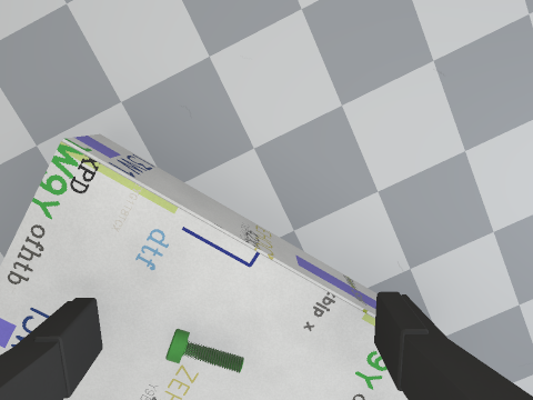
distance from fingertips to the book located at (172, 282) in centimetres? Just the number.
2.8
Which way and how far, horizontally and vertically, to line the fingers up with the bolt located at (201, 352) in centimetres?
left: 1.4, then down: 1.3
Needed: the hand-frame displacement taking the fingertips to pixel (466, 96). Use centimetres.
right: 9.5, then up: 8.1, then forward: 4.0
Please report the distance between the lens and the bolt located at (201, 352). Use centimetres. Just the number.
13.7
